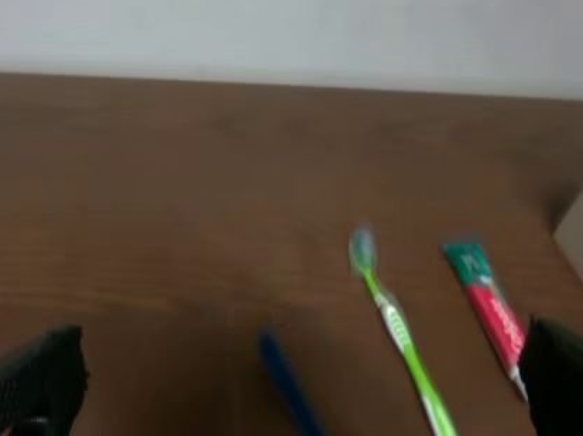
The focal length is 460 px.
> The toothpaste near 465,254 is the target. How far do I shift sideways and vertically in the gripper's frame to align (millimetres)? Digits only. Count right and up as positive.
(148, -158)
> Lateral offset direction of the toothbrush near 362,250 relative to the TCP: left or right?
right
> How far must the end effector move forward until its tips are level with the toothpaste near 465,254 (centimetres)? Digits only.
25.8
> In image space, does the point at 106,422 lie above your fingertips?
no
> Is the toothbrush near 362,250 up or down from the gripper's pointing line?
down
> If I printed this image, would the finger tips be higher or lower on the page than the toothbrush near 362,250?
lower
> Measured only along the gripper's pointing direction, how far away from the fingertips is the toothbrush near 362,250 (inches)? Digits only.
9.6
